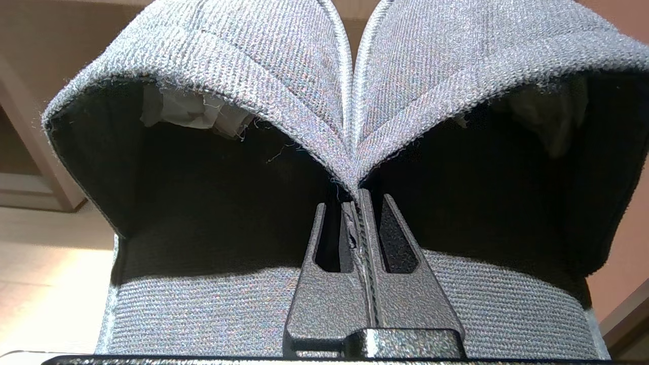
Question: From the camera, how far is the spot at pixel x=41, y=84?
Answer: 85.2 cm

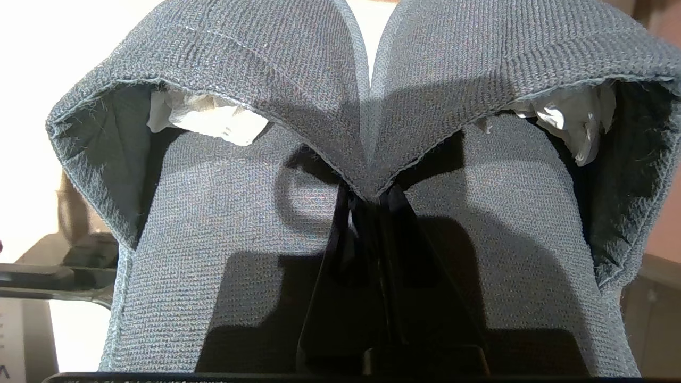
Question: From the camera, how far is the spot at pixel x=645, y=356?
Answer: 50.7 cm

